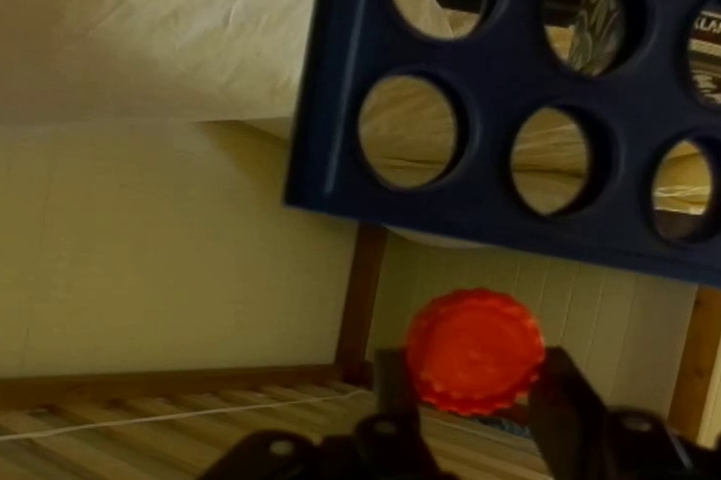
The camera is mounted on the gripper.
(1) Relative to the blue grid, is steering to the right a move away from or toward it?
Options: toward | away from
Solution: toward
(2) After spinning the image half a turn, is the blue grid on the left-hand side?
Options: yes | no
Solution: yes
